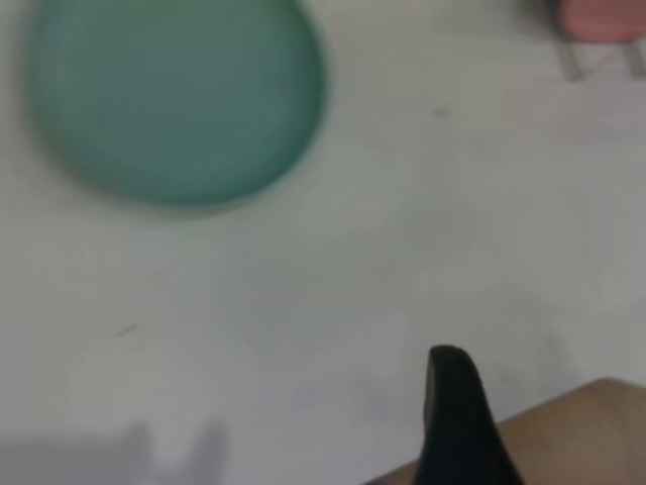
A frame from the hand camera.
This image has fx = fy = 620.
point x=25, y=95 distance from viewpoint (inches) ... 14.8
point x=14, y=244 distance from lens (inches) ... 13.9
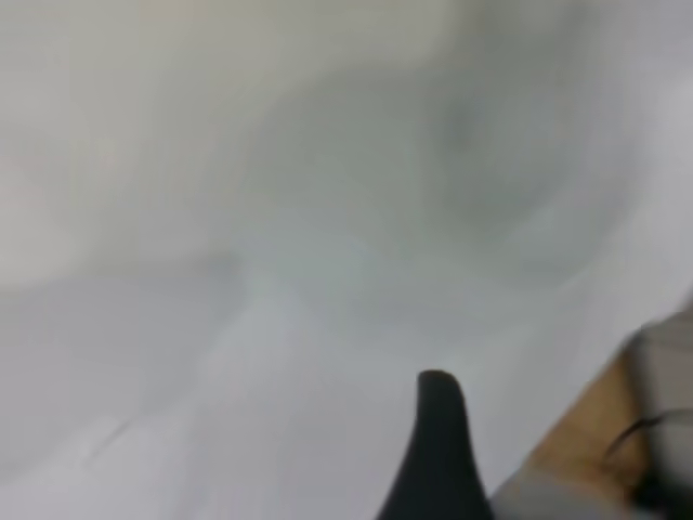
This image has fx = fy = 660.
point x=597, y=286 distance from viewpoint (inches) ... 15.8
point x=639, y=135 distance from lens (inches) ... 16.3
